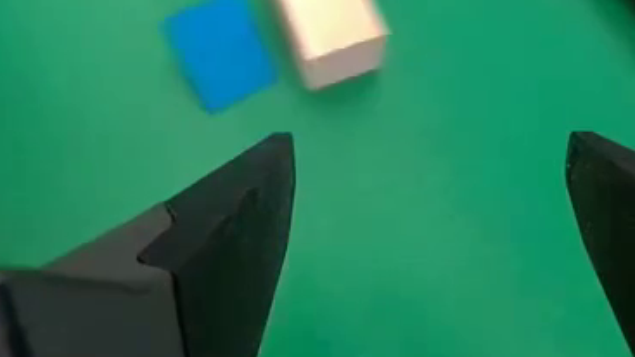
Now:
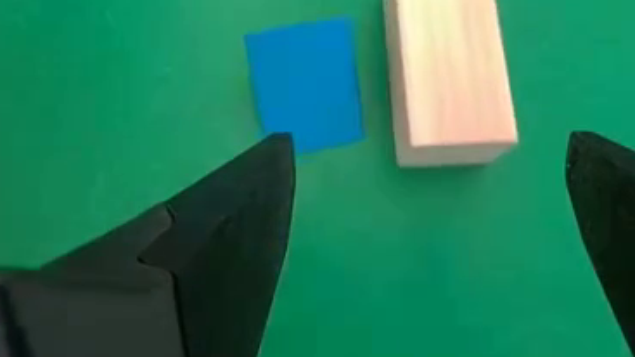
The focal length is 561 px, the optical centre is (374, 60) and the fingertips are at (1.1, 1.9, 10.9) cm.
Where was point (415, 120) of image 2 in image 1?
[306, 41]
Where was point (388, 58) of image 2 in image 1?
[275, 9]
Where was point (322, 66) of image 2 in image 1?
[227, 26]
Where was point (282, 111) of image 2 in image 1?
[209, 72]
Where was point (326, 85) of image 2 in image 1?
[235, 41]
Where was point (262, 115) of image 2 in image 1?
[192, 79]
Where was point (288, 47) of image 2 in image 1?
[197, 16]
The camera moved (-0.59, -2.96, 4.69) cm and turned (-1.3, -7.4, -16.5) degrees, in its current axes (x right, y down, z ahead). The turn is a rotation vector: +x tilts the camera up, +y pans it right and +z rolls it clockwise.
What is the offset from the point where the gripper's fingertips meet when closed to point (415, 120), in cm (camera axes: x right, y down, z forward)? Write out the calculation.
In image 1: (306, 41)
Lens distortion: small
Without the rotation = (306, 41) rotated by (1.3, 7.4, 16.5) degrees = (388, 20)
Disparity in y = 20 - 120 = -100 px
Pixels from centre = 20 - 60 = -40 px
Depth = (focal length · move down - pixels from centre · move ahead) / disparity = (561 · (-2.96) - (-40) · 4.69) / (-100) = (-1660.56 - (-187.6)) / (-100) = -1472.96 / (-100) = 14.7 cm
Right of the camera = (x - centre x) · depth / focal length = (415 - 374) · 14.7 / 561 = 1.1 cm
Down from the camera = (y - centre y) · depth / focal length = (120 - 60) · 14.7 / 561 = 1.6 cm
Offset = (right, down, depth) - fingertips = (1.1, 1.6, 14.7) - (1.1, 1.9, 10.9) = (0.0, -0.3, 3.8) cm
Would closing now pinch that exact spot? no
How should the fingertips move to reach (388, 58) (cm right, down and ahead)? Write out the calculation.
In image 1: (275, 9)
Lens distortion: small
Without the rotation = (275, 9) rotated by (1.3, 7.4, 16.5) degrees = (367, -18)
Disparity in y = -18 - 58 = -76 px
Pixels from centre = -18 - 60 = -78 px
Depth = (focal length · move down - pixels from centre · move ahead) / disparity = (561 · (-2.96) - (-78) · 4.69) / (-76) = (-1660.56 - (-365.82)) / (-76) = -1294.74 / (-76) = 17.0 cm
Right of the camera = (x - centre x) · depth / focal length = (388 - 374) · 17.0 / 561 = 0.4 cm
Down from the camera = (y - centre y) · depth / focal length = (58 - 60) · 17.0 / 561 = -0.1 cm
Offset = (right, down, depth) - fingertips = (0.4, -0.1, 17.0) - (1.1, 1.9, 10.9) = (-0.7, -2.0, 6.1) cm
Would closing now pinch that exact spot? no
